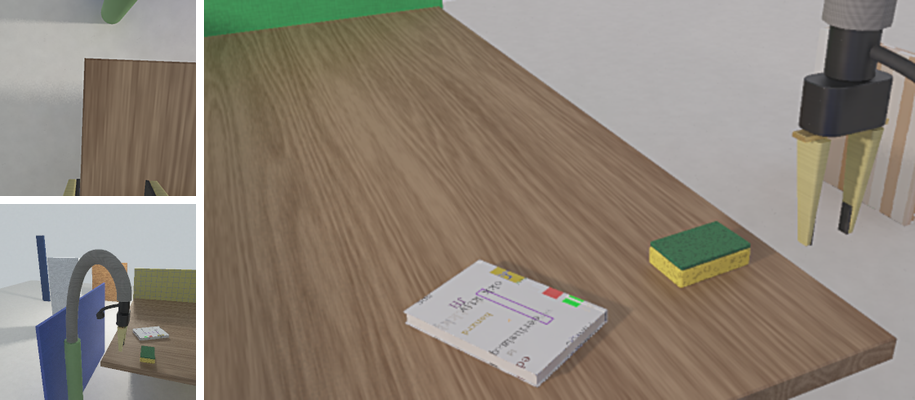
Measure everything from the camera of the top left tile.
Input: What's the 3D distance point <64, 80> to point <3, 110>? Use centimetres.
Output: 29.0 cm
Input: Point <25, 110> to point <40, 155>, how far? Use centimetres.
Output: 21.2 cm
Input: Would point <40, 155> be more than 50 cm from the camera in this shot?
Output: yes
